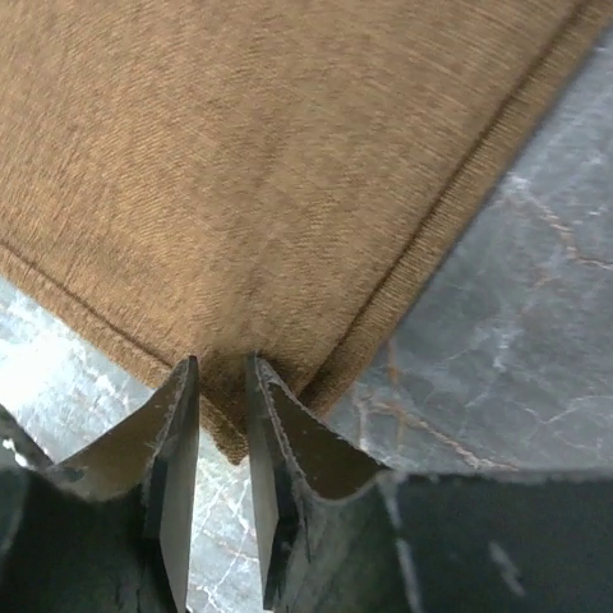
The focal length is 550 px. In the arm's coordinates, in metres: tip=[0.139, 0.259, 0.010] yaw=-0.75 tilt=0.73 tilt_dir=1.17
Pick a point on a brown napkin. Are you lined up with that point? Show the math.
Brown napkin: pixel (211, 165)
Where the gripper would land, going straight down: (227, 367)
Error right in the image ≈ -0.004 m
Error up in the image ≈ 0.055 m
Image right, in the arm's axes = (cos(yaw), sin(yaw)) = (cos(-0.75), sin(-0.75)) = (0.732, -0.682)
Image up, in the arm's axes = (-sin(yaw), cos(yaw)) = (0.682, 0.732)
Move = error right × image right + error up × image up = -0.004 × (0.732, -0.682) + 0.055 × (0.682, 0.732) = (0.035, 0.043) m
Target = tip + move = (0.139, 0.259) + (0.035, 0.043) = (0.174, 0.302) m
Distance to move = √(0.035² + 0.043²) = 0.055 m
Lined up (within 0.02 m)? 0.055 ≥ 0.02, so no
